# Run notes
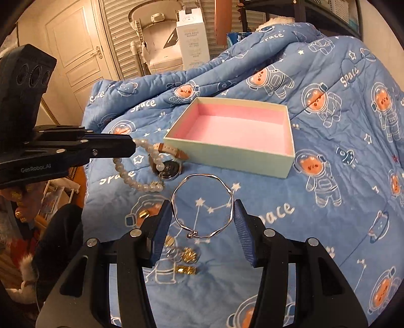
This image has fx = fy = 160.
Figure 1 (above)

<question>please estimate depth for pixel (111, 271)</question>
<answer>around 13.7 centimetres</answer>
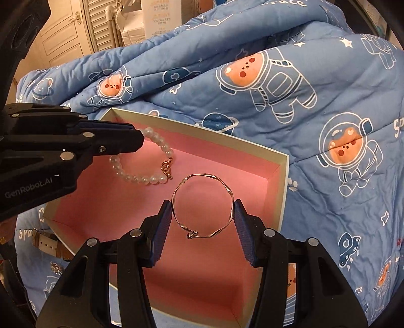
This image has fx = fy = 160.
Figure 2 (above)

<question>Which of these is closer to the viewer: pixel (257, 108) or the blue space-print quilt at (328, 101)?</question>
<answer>the blue space-print quilt at (328, 101)</answer>
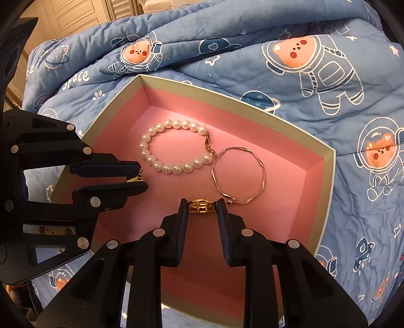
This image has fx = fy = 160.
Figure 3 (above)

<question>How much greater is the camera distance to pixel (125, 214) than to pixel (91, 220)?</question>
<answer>around 5.4 centimetres</answer>
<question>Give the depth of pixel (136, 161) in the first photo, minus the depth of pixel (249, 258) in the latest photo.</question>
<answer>21.5 centimetres</answer>
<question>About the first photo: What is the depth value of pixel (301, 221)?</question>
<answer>around 16.3 centimetres</answer>
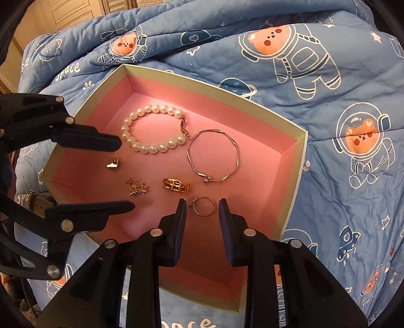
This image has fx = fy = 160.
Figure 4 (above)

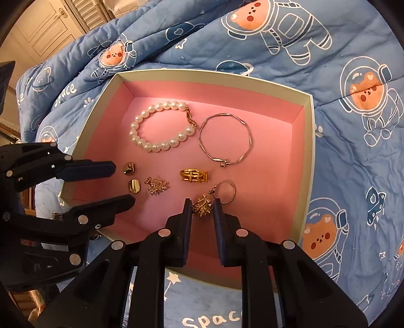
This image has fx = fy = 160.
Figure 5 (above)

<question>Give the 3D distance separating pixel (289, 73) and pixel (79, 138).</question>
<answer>around 22.6 centimetres</answer>
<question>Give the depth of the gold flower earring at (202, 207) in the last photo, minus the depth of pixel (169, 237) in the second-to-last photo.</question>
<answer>5.2 centimetres</answer>
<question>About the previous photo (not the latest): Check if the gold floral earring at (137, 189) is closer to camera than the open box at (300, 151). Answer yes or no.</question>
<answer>no</answer>
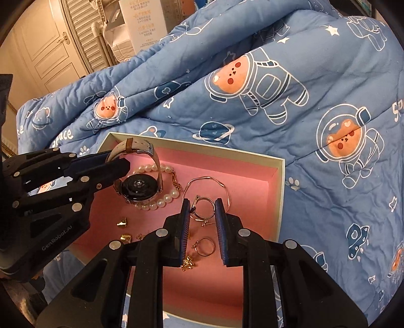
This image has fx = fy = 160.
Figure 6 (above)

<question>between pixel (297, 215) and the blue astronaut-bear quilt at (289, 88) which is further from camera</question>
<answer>pixel (297, 215)</answer>
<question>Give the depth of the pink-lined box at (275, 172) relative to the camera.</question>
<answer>around 14.4 centimetres</answer>
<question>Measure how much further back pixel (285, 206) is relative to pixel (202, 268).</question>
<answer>around 2.2 centimetres</answer>
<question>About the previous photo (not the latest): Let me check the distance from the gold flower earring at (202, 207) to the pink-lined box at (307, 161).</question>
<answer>around 9.1 centimetres</answer>
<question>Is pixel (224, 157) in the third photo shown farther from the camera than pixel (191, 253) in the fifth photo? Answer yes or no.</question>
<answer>yes</answer>
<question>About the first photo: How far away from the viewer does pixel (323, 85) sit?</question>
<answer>around 22.8 centimetres</answer>
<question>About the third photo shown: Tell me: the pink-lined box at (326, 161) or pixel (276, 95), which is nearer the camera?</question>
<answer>the pink-lined box at (326, 161)</answer>
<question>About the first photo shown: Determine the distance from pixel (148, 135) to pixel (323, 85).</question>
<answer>around 40.6 centimetres</answer>
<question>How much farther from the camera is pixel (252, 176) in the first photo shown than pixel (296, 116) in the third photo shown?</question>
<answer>8.1 centimetres</answer>
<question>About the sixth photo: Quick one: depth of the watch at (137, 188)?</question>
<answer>around 15.3 centimetres</answer>
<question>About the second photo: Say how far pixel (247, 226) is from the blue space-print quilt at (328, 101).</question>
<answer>around 14.7 centimetres</answer>
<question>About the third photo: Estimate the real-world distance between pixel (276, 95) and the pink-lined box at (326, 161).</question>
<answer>around 9.0 centimetres</answer>
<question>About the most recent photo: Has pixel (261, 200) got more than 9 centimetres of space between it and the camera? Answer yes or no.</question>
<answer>yes</answer>
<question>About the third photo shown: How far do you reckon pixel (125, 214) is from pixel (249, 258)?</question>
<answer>around 11.4 centimetres</answer>
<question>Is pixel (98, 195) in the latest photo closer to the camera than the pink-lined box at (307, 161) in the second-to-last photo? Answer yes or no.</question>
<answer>no</answer>
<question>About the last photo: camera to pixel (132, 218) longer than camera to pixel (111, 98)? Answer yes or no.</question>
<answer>no</answer>
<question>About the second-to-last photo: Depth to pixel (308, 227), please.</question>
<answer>around 11.0 centimetres</answer>
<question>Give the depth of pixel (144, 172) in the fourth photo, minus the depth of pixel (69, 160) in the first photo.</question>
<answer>6.2 centimetres</answer>
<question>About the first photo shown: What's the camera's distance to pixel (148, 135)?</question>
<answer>around 32.5 centimetres</answer>
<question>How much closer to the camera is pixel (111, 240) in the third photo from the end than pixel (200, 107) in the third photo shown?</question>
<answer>7.4 centimetres</answer>
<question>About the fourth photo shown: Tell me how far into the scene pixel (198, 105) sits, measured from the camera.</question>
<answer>around 14.9 centimetres</answer>
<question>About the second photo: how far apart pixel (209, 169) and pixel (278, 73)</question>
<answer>around 12.5 centimetres</answer>
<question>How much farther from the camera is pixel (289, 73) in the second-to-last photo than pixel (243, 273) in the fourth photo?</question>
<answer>3.0 centimetres</answer>
